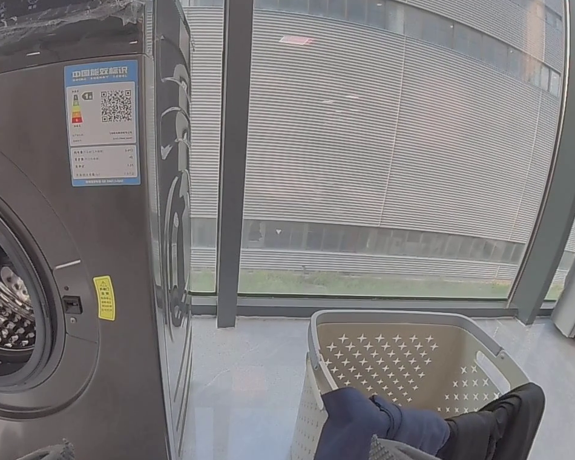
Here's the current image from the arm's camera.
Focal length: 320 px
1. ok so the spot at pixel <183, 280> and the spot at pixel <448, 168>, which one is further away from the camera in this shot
the spot at pixel <448, 168>
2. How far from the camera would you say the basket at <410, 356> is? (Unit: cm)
~64.3 cm
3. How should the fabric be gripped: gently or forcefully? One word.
Gently
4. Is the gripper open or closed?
Open, with jaws apart
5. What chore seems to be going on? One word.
Laundry
